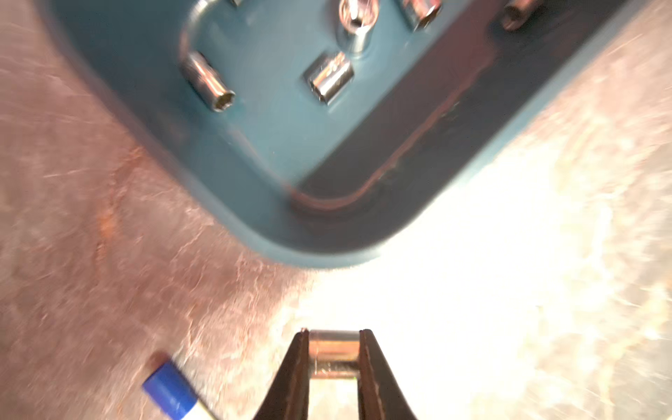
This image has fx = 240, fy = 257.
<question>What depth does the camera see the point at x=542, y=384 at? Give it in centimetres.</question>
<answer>It's about 16.1 cm away.</answer>
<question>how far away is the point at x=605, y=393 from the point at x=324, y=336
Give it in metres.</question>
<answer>Close to 0.218 m.</answer>
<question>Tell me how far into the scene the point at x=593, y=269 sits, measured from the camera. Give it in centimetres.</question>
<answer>Roughly 15.4 cm.</answer>
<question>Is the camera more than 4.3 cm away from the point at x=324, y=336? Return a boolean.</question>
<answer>true</answer>
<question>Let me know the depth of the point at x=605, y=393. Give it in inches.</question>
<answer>About 6.4 in from the camera.</answer>
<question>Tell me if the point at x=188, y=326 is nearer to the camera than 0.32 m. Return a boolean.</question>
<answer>true</answer>
